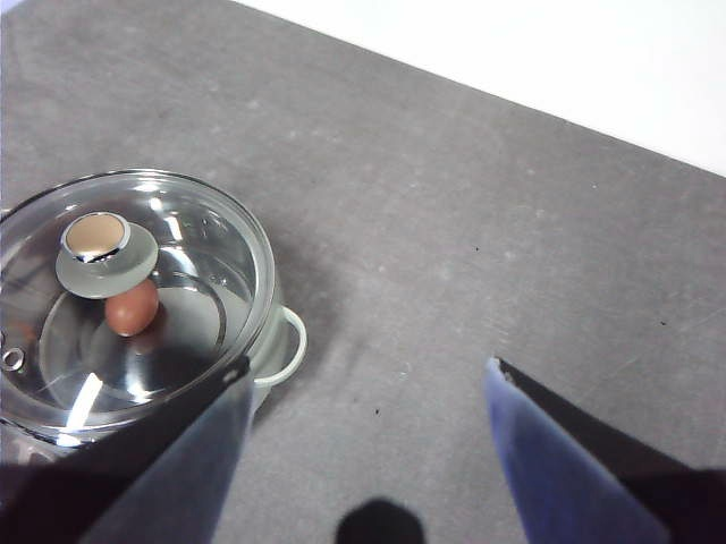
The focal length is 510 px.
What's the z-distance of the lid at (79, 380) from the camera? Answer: 0.450 m
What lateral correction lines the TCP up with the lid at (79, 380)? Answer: 0.255 m to the left
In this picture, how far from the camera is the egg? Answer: 0.446 m
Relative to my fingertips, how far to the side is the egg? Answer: 0.208 m to the left
